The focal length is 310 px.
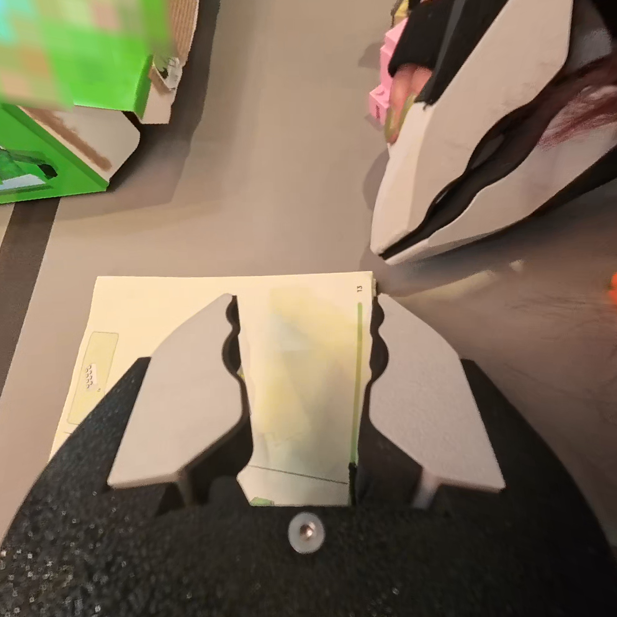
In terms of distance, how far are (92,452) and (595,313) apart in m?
0.184

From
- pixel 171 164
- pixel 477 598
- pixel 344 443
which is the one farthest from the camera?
pixel 171 164

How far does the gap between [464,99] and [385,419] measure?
0.101 meters

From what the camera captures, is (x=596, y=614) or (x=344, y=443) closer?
(x=596, y=614)

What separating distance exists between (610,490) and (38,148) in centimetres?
32.9

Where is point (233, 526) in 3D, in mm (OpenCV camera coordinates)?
(-12, 36, 49)

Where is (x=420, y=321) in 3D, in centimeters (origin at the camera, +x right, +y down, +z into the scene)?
(3.9, 0.5, 10.8)

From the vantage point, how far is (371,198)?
0.175m

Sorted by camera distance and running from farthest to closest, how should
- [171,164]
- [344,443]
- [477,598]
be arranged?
1. [171,164]
2. [344,443]
3. [477,598]

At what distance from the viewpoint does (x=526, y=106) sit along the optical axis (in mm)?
102

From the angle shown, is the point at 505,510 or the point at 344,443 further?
the point at 344,443

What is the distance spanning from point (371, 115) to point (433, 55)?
0.087m

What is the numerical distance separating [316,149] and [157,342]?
0.151m

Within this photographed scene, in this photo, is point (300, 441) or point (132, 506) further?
point (300, 441)

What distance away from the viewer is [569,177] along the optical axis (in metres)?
0.115

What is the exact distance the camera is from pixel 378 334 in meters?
0.102

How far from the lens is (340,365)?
0.493 feet

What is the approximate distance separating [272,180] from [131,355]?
0.136 m

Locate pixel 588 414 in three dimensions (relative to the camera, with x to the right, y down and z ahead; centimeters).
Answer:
(11.1, 4.3, 12.4)

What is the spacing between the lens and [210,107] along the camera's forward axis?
0.743 ft

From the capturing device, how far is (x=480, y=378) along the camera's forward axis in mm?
85

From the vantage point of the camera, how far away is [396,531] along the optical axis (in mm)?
49

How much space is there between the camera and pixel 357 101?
0.645 feet
